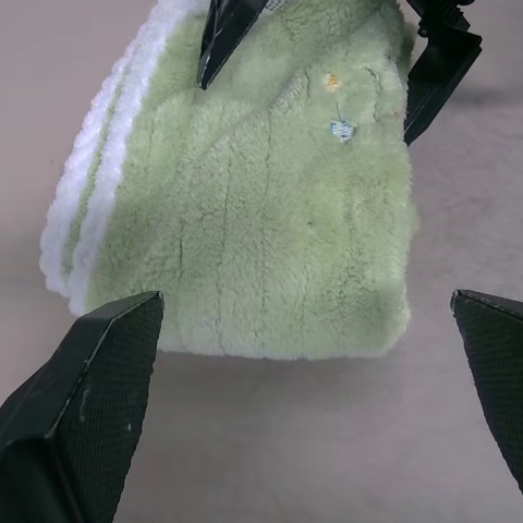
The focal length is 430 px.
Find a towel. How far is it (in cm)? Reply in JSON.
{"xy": [248, 198], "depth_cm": 13.4}
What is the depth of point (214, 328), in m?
0.132
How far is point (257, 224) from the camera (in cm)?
13.1
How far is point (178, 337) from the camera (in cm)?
13.4
